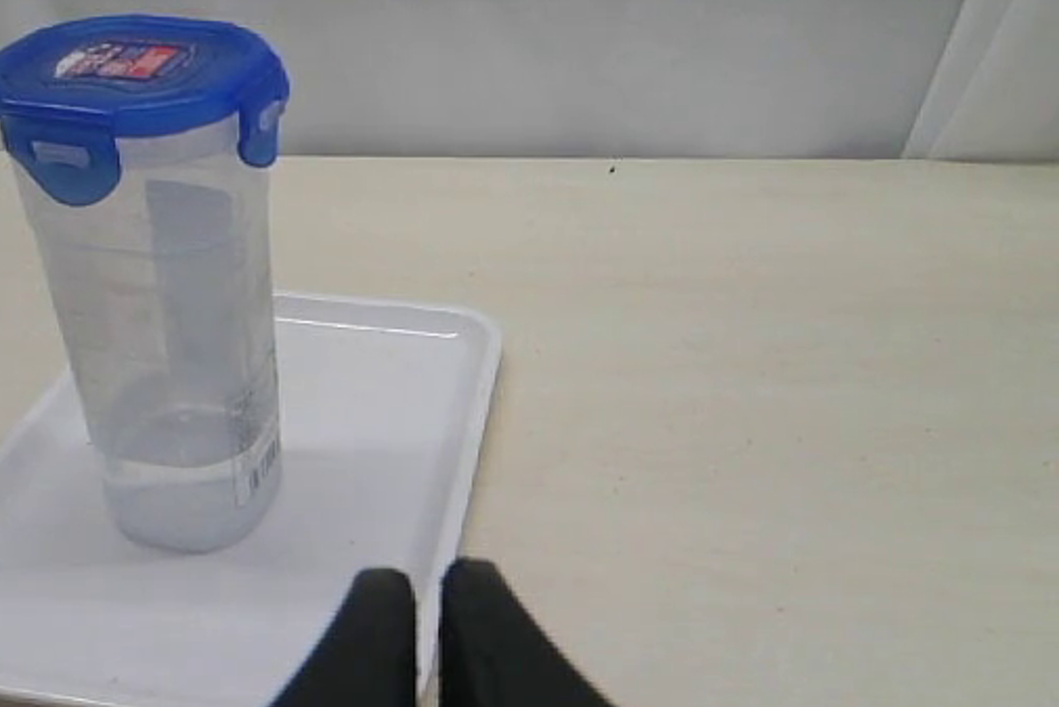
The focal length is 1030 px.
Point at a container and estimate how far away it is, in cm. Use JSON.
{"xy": [139, 120], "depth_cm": 27.4}
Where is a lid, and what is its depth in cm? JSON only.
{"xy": [78, 84], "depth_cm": 28.5}
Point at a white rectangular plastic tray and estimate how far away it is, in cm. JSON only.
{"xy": [22, 598], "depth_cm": 37.2}
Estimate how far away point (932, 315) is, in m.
0.535
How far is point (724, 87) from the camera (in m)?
0.677
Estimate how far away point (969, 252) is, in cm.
59.2
